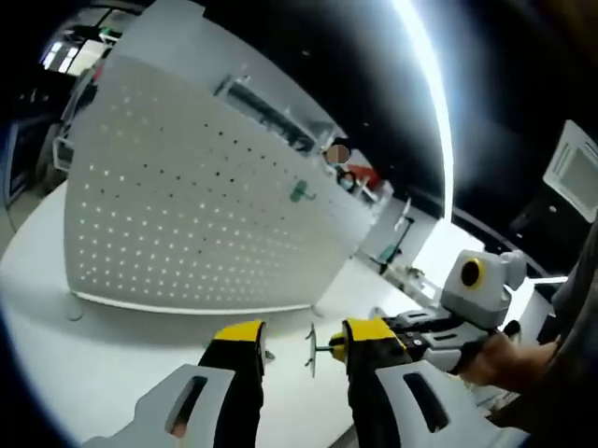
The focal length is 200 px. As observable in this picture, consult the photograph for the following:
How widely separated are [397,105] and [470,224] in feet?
12.623

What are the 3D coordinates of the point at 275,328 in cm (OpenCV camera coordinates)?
(-6.7, 25.0, 45.0)

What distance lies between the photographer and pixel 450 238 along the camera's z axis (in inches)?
166.40

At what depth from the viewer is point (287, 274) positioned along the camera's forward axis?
47.1 centimetres

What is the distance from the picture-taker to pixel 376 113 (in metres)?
2.714

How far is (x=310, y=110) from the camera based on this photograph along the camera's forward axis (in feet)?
9.629

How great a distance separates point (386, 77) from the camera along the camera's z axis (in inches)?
74.17

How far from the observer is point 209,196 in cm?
26.2

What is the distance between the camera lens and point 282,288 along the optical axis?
489mm

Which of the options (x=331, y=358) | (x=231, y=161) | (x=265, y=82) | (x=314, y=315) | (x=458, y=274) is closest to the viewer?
(x=458, y=274)

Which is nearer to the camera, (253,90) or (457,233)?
(253,90)

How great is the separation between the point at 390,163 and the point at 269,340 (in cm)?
448.5

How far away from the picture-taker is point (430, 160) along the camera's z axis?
3032mm

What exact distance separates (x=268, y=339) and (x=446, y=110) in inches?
97.53

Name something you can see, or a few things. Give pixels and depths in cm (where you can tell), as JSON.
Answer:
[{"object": "white table", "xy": [93, 373]}, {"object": "white perforated mounting plate", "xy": [187, 224], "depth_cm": 25.8}]

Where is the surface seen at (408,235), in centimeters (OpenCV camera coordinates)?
(297.4, 20.4, 495.5)

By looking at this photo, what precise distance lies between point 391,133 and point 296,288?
3.493 metres

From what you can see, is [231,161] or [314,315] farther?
[314,315]
